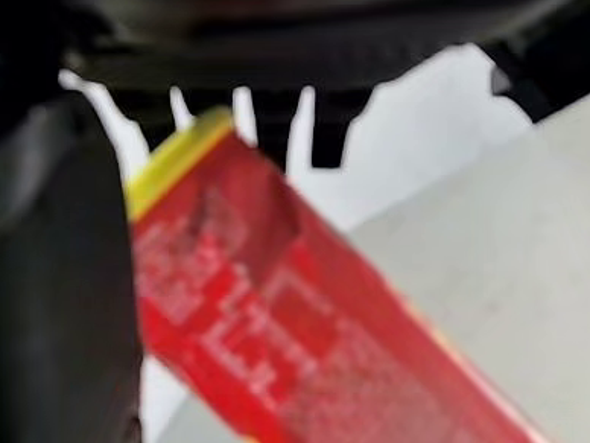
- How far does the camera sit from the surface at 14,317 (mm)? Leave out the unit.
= 60
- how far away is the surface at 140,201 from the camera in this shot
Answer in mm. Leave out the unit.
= 109
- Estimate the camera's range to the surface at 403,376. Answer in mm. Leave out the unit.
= 127
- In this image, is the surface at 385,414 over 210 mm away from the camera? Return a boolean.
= False
